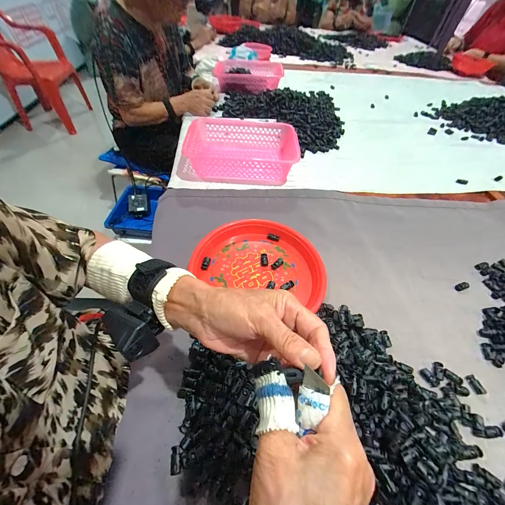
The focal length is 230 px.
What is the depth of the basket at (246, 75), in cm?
105.8
